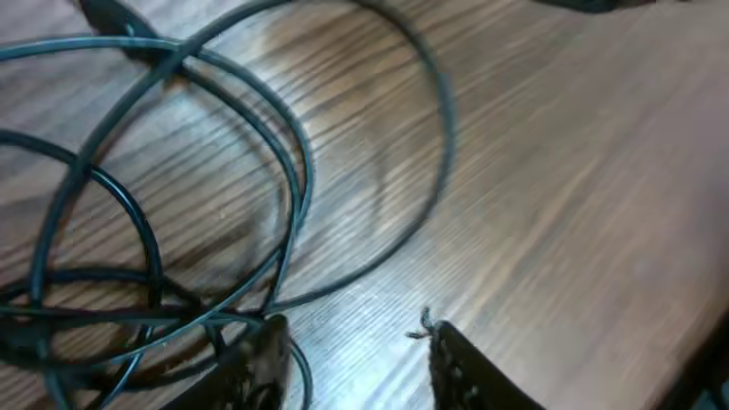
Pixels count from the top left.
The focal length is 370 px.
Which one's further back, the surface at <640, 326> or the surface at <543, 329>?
the surface at <640, 326>
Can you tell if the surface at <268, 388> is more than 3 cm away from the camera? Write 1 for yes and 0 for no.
1
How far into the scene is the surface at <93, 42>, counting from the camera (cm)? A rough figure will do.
15 cm
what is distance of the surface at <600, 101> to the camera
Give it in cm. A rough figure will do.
26 cm
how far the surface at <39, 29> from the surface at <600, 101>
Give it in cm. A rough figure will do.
32 cm
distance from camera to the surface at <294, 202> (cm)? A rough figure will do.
18 cm
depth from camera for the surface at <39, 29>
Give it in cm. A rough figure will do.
14 cm
